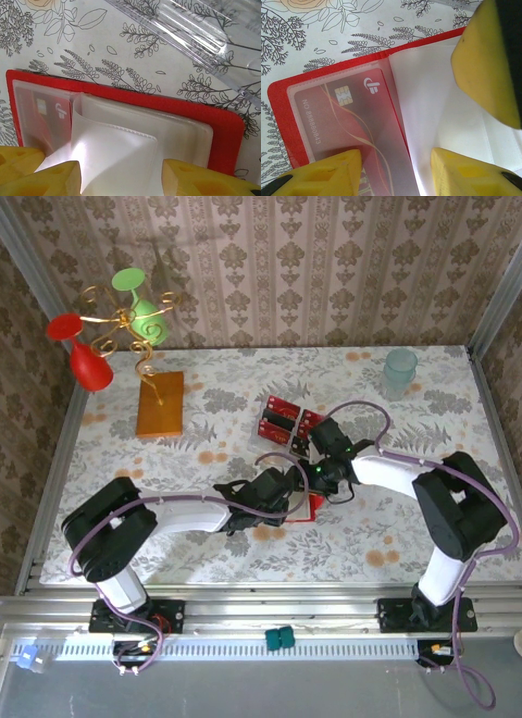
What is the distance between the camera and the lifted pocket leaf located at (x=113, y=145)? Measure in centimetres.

11.6cm

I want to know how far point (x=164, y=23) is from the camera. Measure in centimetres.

9.1cm

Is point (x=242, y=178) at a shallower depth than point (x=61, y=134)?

yep

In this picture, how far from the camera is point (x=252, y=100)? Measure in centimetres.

8.4cm

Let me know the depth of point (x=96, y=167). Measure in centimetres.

12.7cm

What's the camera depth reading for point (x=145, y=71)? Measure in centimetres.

10.2cm

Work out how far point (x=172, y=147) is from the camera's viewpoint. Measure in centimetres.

10.0cm

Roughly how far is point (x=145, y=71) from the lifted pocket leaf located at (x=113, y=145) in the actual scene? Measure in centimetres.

4.5cm

